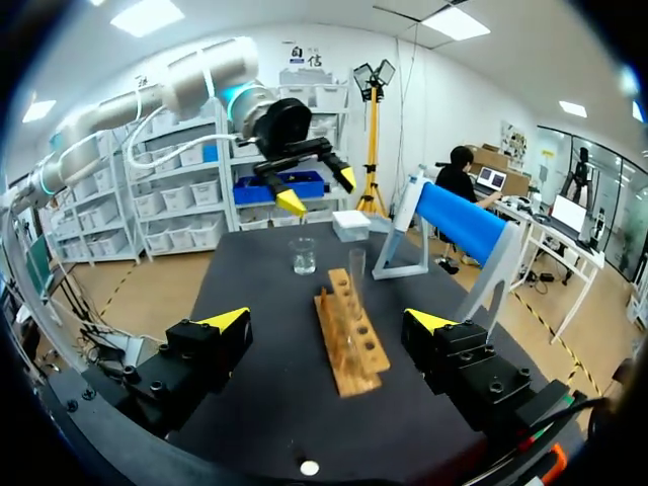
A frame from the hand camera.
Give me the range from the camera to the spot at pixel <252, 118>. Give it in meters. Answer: 0.308 m
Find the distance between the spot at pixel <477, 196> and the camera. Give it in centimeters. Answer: 160.9 cm
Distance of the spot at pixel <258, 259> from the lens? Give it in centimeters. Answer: 63.4 cm
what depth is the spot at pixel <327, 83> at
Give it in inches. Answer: 78.0 in
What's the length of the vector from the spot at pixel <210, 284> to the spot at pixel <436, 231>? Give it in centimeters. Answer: 178.9 cm
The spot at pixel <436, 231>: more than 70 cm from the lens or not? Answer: yes
